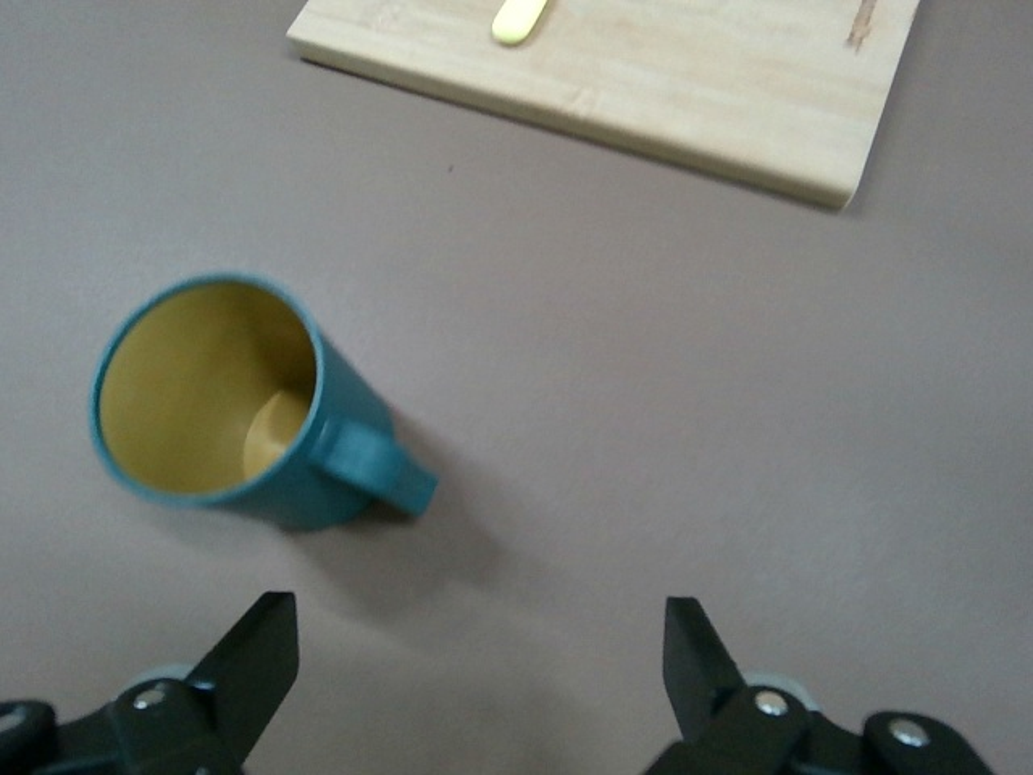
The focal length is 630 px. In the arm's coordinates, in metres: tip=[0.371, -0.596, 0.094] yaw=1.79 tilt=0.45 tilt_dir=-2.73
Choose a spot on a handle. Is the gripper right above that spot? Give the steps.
Handle: pixel (352, 452)
Spot straight below the gripper: (521, 627)
Gap right in the picture ≈ -0.048 m
Gap up in the picture ≈ 0.056 m
Picture right, in the arm's axes = (cos(yaw), sin(yaw)) = (cos(1.79), sin(1.79)) = (-0.217, 0.976)
Picture up, in the arm's axes = (-sin(yaw), cos(yaw)) = (-0.976, -0.217)
Move = gap right × picture right + gap up × picture up = -0.048 × (-0.217, 0.976) + 0.056 × (-0.976, -0.217) = (-0.044, -0.059) m
Goal = tip + move = (0.371, -0.596) + (-0.044, -0.059) = (0.327, -0.655) m
Distance to move = √((-0.044)² + (-0.059)²) = 0.074 m
Lined up (within 0.02 m)? 0.074 ≥ 0.02, so no
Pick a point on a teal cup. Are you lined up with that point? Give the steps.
Teal cup: pixel (228, 404)
Spot straight below the gripper: (521, 627)
Gap right in the picture ≈ -0.125 m
Gap up in the picture ≈ 0.093 m
Picture right, in the arm's axes = (cos(yaw), sin(yaw)) = (cos(1.79), sin(1.79)) = (-0.217, 0.976)
Picture up, in the arm's axes = (-sin(yaw), cos(yaw)) = (-0.976, -0.217)
Move = gap right × picture right + gap up × picture up = -0.125 × (-0.217, 0.976) + 0.093 × (-0.976, -0.217) = (-0.064, -0.142) m
Goal = tip + move = (0.371, -0.596) + (-0.064, -0.142) = (0.307, -0.738) m
Distance to move = √((-0.064)² + (-0.142)²) = 0.156 m
Lined up (within 0.02 m)? 0.156 ≥ 0.02, so no
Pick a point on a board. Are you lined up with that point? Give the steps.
Board: pixel (762, 92)
Spot straight below the gripper: (521, 627)
Gap right in the picture ≈ 0.130 m
Gap up in the picture ≈ 0.258 m
Picture right, in the arm's axes = (cos(yaw), sin(yaw)) = (cos(1.79), sin(1.79)) = (-0.217, 0.976)
Picture up, in the arm's axes = (-sin(yaw), cos(yaw)) = (-0.976, -0.217)
Move = gap right × picture right + gap up × picture up = 0.130 × (-0.217, 0.976) + 0.258 × (-0.976, -0.217) = (-0.280, 0.071) m
Goal = tip + move = (0.371, -0.596) + (-0.280, 0.071) = (0.091, -0.525) m
Distance to move = √((-0.280)² + 0.071²) = 0.289 m
Lined up (within 0.02 m)? 0.289 ≥ 0.02, so no
